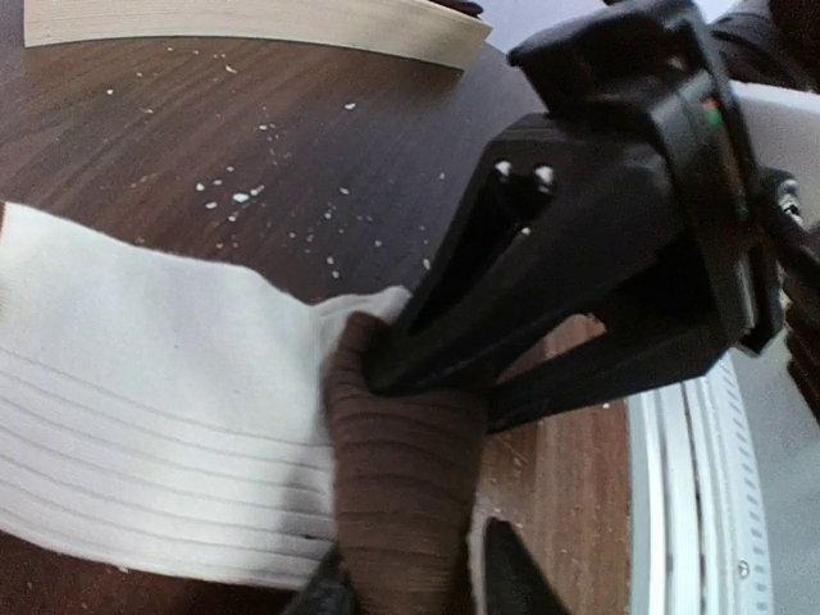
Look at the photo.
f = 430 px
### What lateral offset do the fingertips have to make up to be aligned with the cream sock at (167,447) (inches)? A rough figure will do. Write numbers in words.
left by two inches

